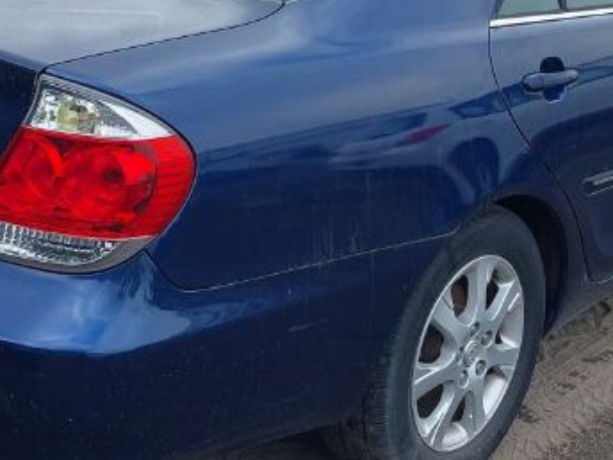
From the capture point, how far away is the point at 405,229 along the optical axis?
2.64 metres

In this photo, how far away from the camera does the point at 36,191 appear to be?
2.28 metres

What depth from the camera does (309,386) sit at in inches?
102

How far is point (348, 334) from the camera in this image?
2614 mm

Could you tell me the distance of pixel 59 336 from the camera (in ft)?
7.32

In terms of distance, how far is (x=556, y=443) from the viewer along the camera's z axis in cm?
338

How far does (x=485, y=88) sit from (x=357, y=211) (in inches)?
19.6

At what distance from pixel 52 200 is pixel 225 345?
425 mm

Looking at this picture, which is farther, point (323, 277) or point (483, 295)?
point (483, 295)

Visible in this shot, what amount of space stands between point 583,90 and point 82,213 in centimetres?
142

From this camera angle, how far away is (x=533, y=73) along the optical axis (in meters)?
2.95

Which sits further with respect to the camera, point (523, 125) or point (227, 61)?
point (523, 125)

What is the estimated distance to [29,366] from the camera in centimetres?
224

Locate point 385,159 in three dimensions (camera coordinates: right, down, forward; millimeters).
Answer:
(163, -145, 2569)

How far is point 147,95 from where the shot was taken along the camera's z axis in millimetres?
2248

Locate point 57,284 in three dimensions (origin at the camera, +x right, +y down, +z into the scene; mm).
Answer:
(-446, 96, 2269)

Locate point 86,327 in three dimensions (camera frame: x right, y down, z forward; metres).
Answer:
(-0.39, 0.17, 2.24)

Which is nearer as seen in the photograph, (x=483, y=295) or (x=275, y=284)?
(x=275, y=284)

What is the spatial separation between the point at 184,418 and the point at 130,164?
50 cm

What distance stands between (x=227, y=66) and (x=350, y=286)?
1.72 feet

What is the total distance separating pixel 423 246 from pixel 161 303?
2.15 feet
